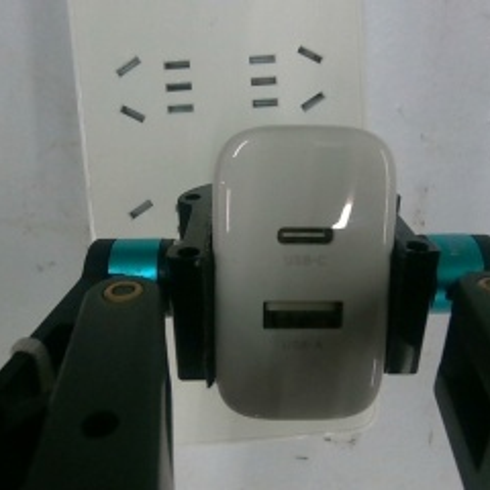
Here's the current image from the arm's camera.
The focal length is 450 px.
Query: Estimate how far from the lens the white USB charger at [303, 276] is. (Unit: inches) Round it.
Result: 3
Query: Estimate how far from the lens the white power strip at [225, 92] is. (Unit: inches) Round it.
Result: 5
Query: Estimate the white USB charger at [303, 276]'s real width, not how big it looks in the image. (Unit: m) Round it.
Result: 0.03
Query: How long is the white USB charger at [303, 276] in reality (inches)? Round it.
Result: 2
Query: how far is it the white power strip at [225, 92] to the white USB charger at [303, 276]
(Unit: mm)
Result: 71
